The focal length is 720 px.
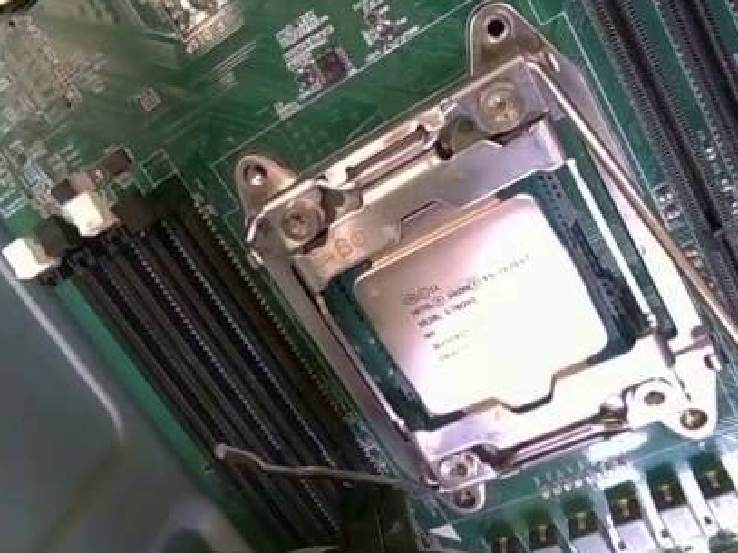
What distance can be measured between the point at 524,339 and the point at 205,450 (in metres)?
0.09

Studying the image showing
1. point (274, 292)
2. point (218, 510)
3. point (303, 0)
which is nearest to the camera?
point (303, 0)

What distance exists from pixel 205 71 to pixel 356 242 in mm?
47

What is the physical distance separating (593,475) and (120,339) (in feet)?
0.39

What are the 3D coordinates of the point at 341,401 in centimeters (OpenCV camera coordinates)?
(-0.7, 3.0, 17.3)

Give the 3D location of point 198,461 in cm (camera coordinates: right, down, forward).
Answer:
(-4.6, 4.9, 18.6)

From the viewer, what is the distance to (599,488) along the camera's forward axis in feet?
0.56

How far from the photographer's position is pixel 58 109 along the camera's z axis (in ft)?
0.50

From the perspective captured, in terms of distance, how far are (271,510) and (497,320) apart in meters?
0.08

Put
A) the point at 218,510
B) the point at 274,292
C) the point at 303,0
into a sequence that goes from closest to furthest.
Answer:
1. the point at 303,0
2. the point at 274,292
3. the point at 218,510

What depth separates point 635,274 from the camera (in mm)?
147

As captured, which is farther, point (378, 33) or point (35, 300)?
point (35, 300)

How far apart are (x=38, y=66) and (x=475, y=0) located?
0.302 feet

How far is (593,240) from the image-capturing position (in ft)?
0.47

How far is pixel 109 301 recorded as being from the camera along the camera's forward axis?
16.5cm

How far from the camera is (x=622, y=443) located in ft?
0.54

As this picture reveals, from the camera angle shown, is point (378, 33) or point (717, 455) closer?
point (378, 33)

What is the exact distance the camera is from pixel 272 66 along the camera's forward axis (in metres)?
0.14

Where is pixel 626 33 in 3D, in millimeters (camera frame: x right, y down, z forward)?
(45, -43, 131)

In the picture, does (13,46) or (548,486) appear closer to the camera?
(13,46)

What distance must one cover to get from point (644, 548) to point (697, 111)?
10.0cm

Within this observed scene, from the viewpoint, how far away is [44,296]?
0.553 feet

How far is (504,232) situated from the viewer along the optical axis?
5.63 inches
